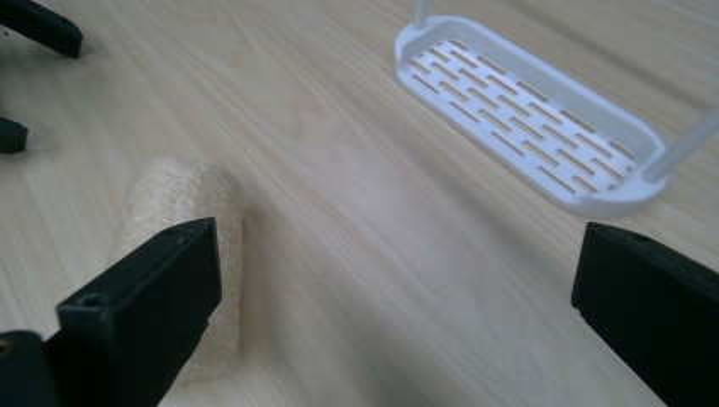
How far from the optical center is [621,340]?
7.6 centimetres

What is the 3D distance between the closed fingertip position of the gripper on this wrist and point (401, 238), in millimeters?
66

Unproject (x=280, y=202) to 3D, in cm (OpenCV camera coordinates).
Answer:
(-3.9, -0.1, 18.8)

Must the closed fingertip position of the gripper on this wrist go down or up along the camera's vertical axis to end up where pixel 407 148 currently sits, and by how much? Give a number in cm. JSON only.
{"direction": "up", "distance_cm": 3.9}

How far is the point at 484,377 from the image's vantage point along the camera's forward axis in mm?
145

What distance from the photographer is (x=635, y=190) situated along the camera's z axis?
170 mm

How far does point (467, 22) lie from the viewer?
0.781 ft

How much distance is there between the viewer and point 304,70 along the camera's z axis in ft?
0.781

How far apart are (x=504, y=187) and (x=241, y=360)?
14.9cm

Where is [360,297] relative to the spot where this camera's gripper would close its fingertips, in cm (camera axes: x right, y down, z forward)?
(-0.8, 3.3, 5.0)

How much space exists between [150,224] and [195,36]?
0.613ft

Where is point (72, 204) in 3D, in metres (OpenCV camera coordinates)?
(-0.149, 0.000, 0.190)

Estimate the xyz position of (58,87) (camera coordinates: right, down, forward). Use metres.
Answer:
(-0.193, -0.076, 0.236)

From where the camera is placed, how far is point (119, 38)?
259 mm

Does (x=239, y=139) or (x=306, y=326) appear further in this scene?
(x=239, y=139)

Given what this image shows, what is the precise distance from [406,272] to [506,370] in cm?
5.6

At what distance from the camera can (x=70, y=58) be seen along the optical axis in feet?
0.817

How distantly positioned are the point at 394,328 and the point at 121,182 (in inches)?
6.37

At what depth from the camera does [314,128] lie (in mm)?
213

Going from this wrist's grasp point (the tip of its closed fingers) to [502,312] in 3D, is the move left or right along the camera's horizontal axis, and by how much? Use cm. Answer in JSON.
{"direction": "right", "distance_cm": 5.3}

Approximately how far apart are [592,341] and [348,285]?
4.11 inches

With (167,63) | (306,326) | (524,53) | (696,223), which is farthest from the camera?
(167,63)

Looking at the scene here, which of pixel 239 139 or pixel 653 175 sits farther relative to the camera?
pixel 239 139

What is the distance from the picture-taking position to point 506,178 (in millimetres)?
193

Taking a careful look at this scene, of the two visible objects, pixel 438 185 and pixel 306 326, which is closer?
pixel 306 326

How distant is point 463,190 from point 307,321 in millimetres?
100

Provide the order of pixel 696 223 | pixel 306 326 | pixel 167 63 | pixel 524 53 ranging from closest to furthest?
pixel 306 326, pixel 696 223, pixel 524 53, pixel 167 63
